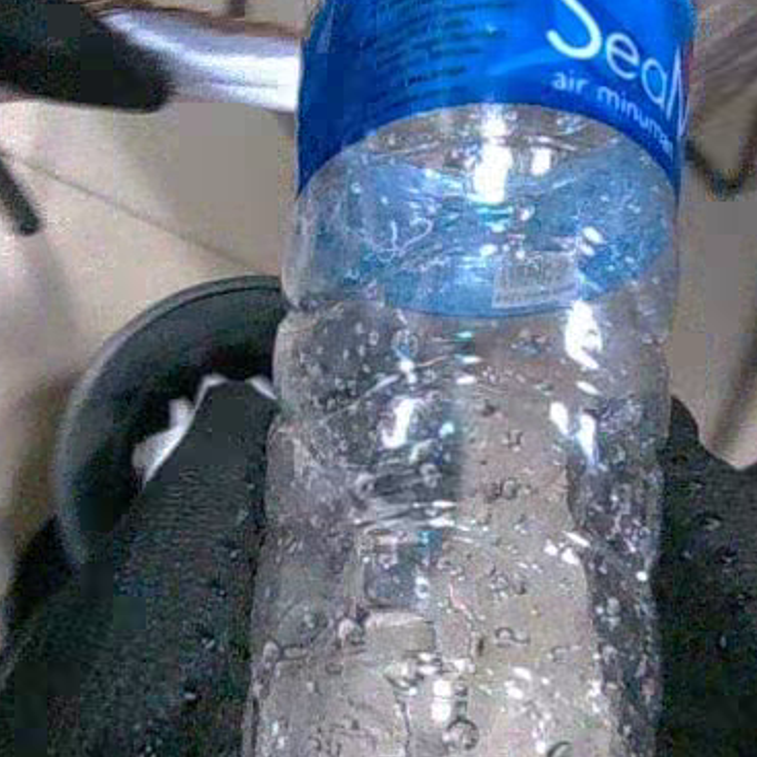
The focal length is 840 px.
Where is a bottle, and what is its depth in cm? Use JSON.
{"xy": [467, 387], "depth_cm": 7.4}
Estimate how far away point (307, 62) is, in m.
0.10
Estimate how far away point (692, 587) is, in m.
0.07
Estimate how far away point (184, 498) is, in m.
0.07
